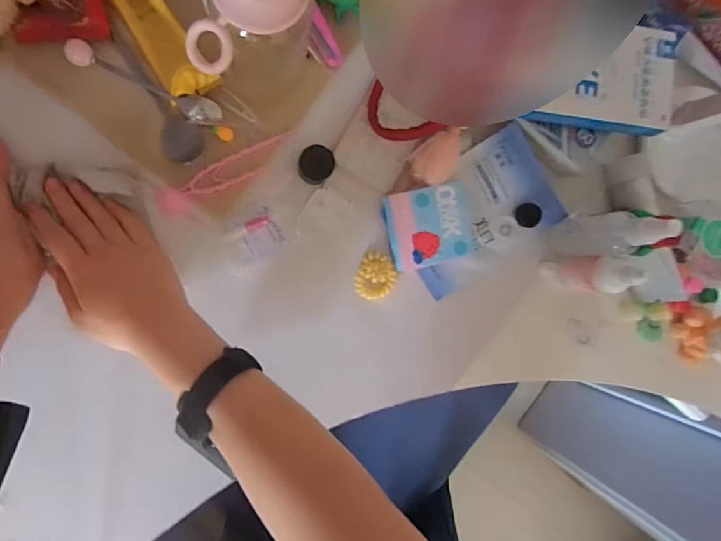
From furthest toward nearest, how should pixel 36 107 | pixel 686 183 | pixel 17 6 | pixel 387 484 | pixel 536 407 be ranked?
pixel 536 407 > pixel 387 484 > pixel 686 183 > pixel 36 107 > pixel 17 6

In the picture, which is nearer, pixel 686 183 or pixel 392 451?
pixel 686 183

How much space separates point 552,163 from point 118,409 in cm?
48.6

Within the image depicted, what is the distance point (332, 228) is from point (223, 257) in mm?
110

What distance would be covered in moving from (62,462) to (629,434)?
3.664 ft

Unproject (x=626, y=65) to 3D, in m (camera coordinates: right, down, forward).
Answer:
(0.250, -0.193, 0.442)

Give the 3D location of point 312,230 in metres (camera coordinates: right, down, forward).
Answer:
(-0.048, -0.040, 0.444)

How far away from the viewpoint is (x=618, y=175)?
1.613 feet

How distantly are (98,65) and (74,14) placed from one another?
4.8 cm

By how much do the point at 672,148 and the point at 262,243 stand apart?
0.432m

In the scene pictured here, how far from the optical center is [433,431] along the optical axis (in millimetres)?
996

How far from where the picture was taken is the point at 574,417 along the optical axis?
3.867 feet

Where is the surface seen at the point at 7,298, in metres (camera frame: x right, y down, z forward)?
(-0.292, 0.023, 0.353)

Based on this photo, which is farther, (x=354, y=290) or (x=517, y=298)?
(x=517, y=298)

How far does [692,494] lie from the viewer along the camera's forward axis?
0.978 m

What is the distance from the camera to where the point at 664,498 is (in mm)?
1044

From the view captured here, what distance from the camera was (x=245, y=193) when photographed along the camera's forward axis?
42.7 centimetres

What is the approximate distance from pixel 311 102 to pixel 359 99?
48mm

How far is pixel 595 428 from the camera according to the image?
3.731 ft

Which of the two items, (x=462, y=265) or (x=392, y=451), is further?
(x=392, y=451)

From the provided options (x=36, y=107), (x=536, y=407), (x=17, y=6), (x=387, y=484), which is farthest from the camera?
(x=536, y=407)

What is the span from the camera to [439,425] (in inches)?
39.14

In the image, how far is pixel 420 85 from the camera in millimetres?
453
